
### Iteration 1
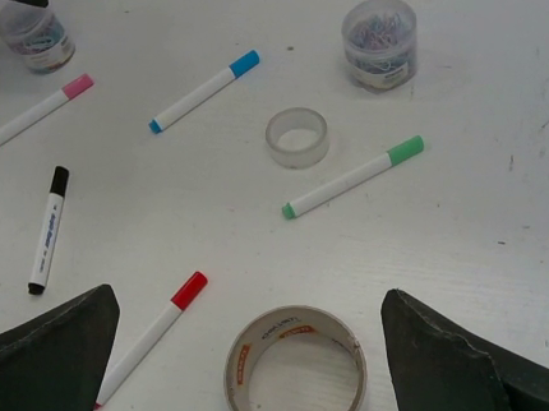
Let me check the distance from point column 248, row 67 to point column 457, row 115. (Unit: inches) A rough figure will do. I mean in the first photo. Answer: Looks like 8 inches.
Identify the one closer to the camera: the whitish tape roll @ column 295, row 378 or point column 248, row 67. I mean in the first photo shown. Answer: Closer: the whitish tape roll @ column 295, row 378

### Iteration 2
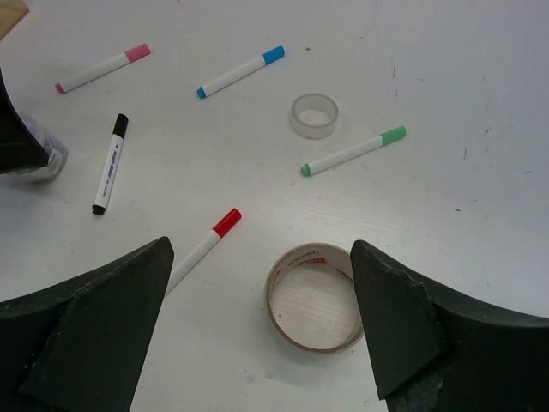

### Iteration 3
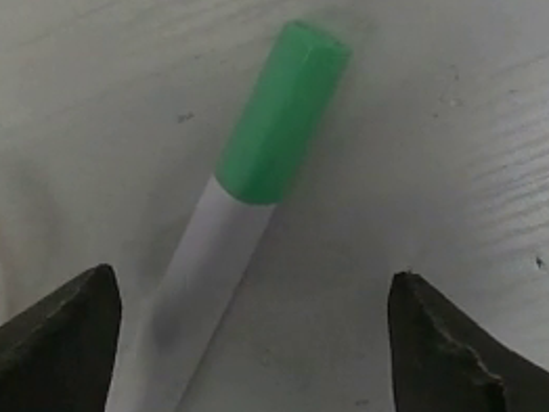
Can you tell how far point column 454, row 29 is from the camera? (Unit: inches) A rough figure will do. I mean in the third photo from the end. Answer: The camera is 18 inches from point column 454, row 29.
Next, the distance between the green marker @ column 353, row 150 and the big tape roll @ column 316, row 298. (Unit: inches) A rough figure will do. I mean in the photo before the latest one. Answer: Roughly 6 inches in a straight line.
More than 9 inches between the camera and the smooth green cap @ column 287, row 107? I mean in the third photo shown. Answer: No.
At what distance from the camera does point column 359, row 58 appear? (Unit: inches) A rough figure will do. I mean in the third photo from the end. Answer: About 16 inches from the camera.
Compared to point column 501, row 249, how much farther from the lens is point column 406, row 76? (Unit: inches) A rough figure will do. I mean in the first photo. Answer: About 4 inches further away.
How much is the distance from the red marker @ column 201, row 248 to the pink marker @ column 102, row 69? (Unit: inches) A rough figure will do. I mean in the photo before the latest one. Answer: About 11 inches, straight-line.
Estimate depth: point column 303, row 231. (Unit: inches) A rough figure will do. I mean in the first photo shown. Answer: The camera is 15 inches from point column 303, row 231.
